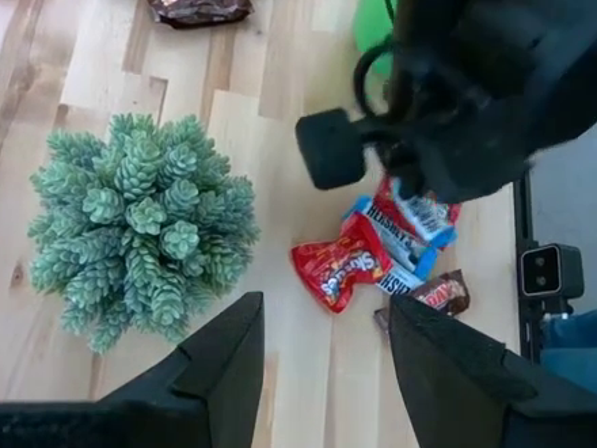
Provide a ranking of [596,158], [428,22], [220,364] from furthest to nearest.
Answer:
1. [596,158]
2. [428,22]
3. [220,364]

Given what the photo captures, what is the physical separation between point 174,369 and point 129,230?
201 mm

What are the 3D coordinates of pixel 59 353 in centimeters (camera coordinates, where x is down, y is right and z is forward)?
(10.0, -18.5, 33.1)

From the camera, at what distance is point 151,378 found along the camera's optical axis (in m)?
0.06

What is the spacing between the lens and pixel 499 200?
460 millimetres

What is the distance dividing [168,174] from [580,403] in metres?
0.23

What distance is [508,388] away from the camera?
62 mm

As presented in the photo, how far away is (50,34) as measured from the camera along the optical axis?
1.314ft

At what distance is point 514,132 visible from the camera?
216 millimetres

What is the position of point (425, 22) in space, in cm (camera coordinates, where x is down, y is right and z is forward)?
(-10.0, 6.3, 22.1)

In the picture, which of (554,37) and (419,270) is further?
(419,270)

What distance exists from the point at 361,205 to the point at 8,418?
388 mm

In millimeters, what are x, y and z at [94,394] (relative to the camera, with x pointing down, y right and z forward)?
(131, -157, 329)

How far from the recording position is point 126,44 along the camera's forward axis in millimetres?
415

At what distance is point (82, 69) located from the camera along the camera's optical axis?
39.8cm

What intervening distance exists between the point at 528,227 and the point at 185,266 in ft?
1.20

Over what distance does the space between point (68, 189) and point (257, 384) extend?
7.97 inches

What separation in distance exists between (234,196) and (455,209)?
0.827 ft

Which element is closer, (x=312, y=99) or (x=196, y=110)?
(x=196, y=110)

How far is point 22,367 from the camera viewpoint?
32.3 cm

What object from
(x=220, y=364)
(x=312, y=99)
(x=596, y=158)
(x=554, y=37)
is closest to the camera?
(x=220, y=364)

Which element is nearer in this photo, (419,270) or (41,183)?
(41,183)

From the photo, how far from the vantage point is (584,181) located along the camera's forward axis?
5.237 feet
